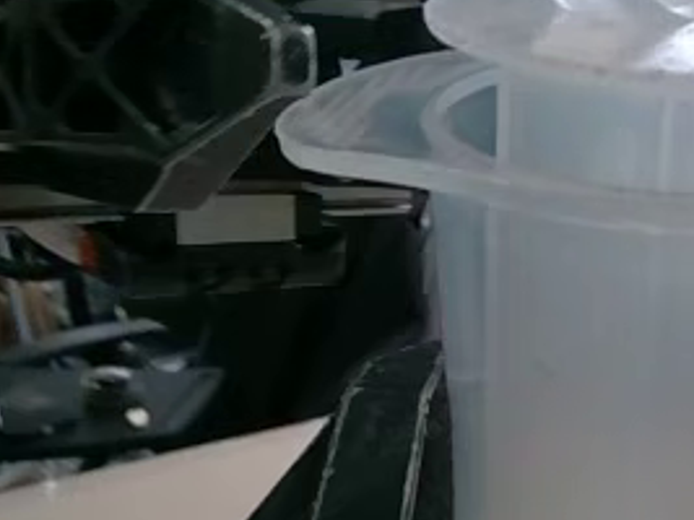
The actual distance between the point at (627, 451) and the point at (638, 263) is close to 1.6 centimeters.
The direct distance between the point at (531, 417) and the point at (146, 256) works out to 10.7 centimeters.
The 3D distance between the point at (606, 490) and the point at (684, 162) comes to 2.7 centimeters.
